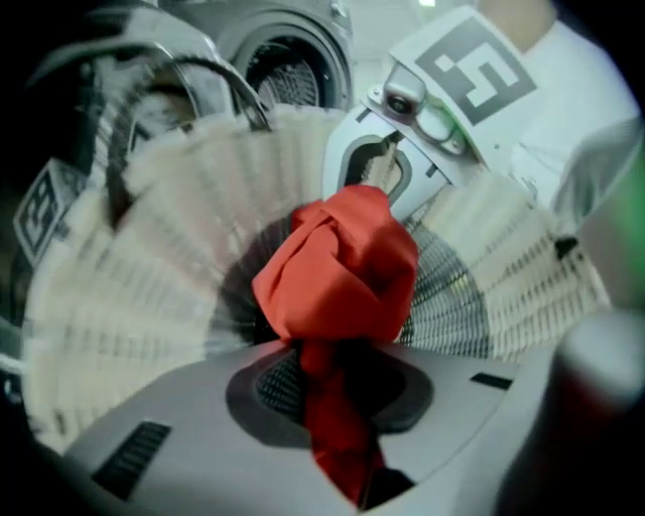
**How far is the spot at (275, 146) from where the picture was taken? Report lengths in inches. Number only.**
5.3

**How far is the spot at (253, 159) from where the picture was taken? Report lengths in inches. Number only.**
4.9

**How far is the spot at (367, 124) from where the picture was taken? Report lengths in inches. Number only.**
3.8

